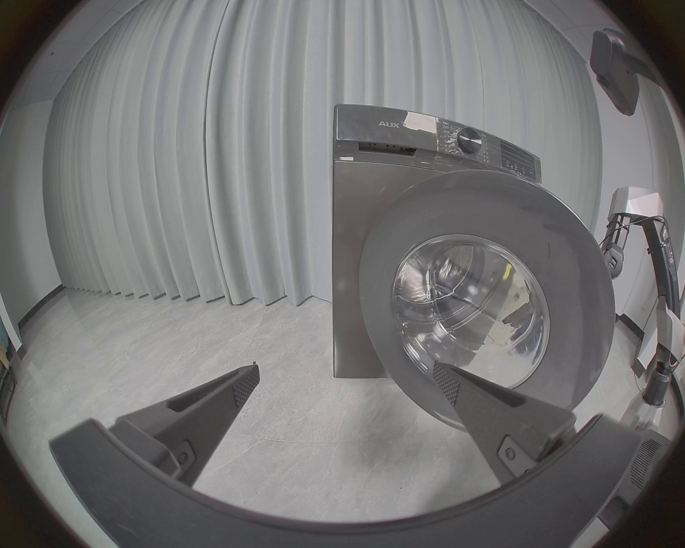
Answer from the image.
Pick the nearer of point (204,209) and point (350,128). Reply in plain English. -> That would be point (350,128).
Pick the nearer of point (281,106) and point (245,429). Reply in plain English. -> That would be point (245,429).
Pick the nearer of point (260,310) and point (344,395). Reply in plain English. -> That would be point (344,395).
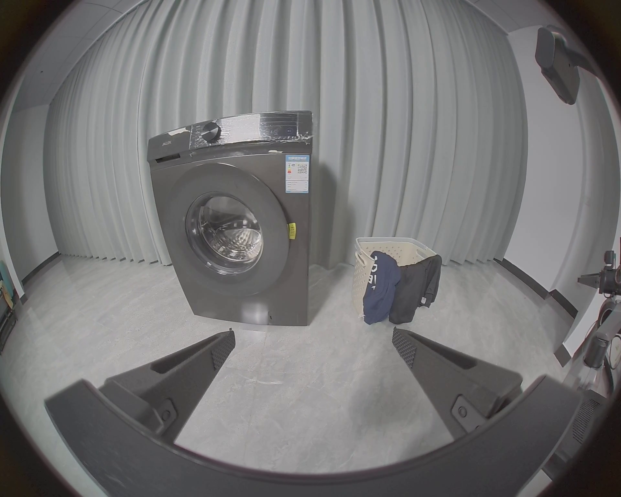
Pick the nearer of point (404,215) and point (243,390). Reply in plain English. -> That would be point (243,390).
Pick the nearer of point (364,266) and point (345,311). Reply in plain English. -> That would be point (364,266).
Pick the nearer of point (220,247) and point (280,198). Reply in plain English. -> That would be point (280,198).
